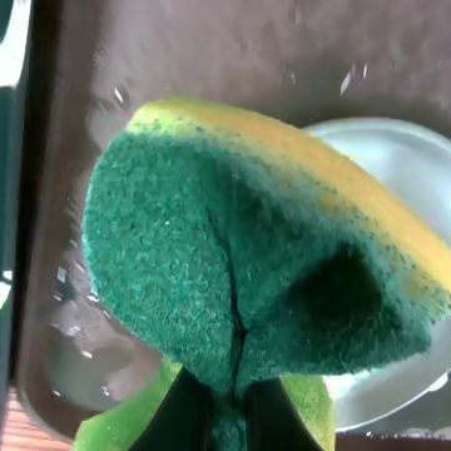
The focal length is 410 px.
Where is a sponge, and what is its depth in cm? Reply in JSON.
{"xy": [272, 271], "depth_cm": 7.4}
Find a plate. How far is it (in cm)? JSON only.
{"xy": [427, 173], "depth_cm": 21.9}
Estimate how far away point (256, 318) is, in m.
0.076
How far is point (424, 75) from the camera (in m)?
0.199
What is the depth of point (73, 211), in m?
0.195
